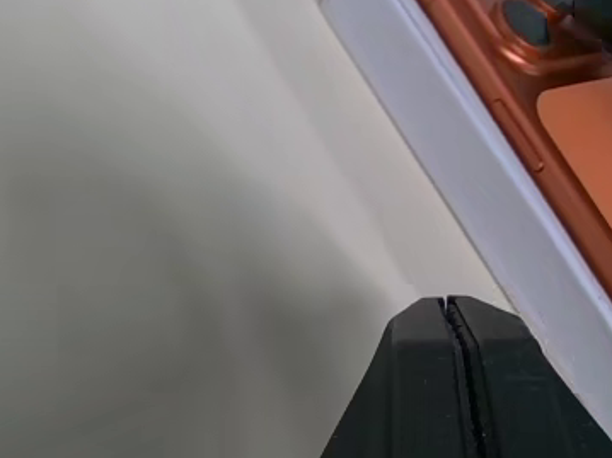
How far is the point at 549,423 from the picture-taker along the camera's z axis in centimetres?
6.3

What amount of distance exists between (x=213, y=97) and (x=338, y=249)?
4.3cm

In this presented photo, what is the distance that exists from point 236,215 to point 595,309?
0.244 ft

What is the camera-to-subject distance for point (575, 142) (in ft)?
0.458

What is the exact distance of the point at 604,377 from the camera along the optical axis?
0.429ft

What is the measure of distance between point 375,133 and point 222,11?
46 mm

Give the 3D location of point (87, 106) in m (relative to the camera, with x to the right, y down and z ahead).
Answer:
(-0.042, -0.024, 0.137)

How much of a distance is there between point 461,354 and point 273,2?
0.124 m

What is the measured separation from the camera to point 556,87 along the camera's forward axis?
0.477 ft

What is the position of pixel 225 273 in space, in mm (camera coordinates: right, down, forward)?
(-15, 8, 129)

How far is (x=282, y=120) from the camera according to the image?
15.3 cm

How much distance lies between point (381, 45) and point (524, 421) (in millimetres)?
116

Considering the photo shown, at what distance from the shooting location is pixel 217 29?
0.526 ft

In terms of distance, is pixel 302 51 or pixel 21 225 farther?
pixel 302 51

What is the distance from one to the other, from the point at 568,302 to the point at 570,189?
0.077 ft

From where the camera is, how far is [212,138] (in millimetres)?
144

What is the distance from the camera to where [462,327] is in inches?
3.14

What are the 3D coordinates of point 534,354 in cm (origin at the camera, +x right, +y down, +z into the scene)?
(2.5, 1.4, 7.2)

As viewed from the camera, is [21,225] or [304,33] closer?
[21,225]

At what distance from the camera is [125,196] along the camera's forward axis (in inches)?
5.11
